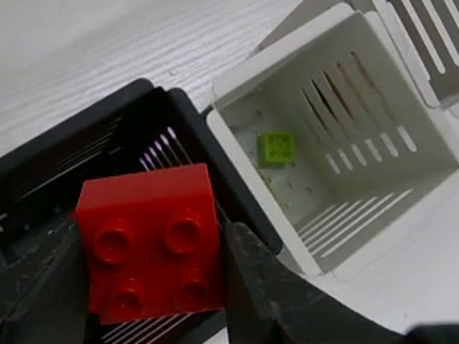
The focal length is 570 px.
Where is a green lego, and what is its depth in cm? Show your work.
Location: (276, 146)
Edge pixels: (258, 149), (295, 149)
Apparent size = 295 − 258 = 37 px
Real size ≈ 2.1 cm
Distance = focal length × real size / apparent size = 570 × 2.1 / 37 = 32.4 cm
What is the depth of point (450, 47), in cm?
29.8
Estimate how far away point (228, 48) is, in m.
0.323
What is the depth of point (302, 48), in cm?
22.2
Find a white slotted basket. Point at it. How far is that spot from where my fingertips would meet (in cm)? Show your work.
Where the fingertips would meet: pixel (155, 232), depth ≈ 14.9 cm
White slotted basket: pixel (375, 150), depth ≈ 26.7 cm
Ahead = object depth − fingertip depth = 26.7 − 14.9 = 11.8 cm
Right of the fingertips ≈ 9.8 cm
Down from the fingertips ≈ -2.5 cm
Total distance = √(ahead² + right² + down²) = √(11.8² + 9.8² + (-2.5)²) = 15.5 cm
